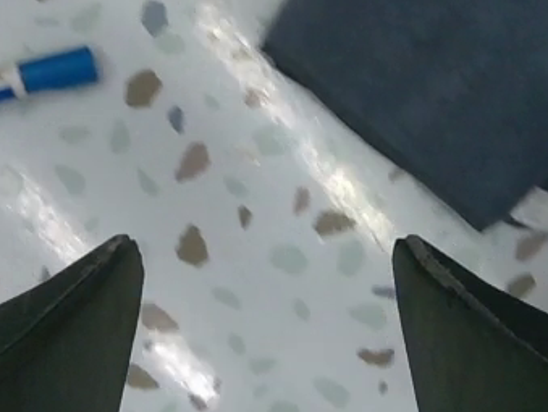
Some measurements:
For this image, determine the depth of the surface at (374,180). Report lengths in m. Answer in JSON.

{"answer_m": 0.310}

For this image, determine the depth of the surface at (492,36). Report lengths in m. Answer in JSON.

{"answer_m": 0.294}

For this image, determine the depth of the surface at (312,273). Report lengths in m. Answer in JSON.

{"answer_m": 0.316}

For this image, determine the depth of the surface at (215,5). Report lengths in m. Answer in JSON.

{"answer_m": 0.283}

For this image, determine the depth of the surface at (139,131). Report lengths in m. Answer in JSON.

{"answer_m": 0.290}

For this image, determine the depth of the surface at (304,46). Report lengths in m. Answer in JSON.

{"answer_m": 0.284}

Could you work out the distance between the surface at (304,46) and the surface at (215,5)? Report lengths in m. Answer in JSON.

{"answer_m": 0.044}

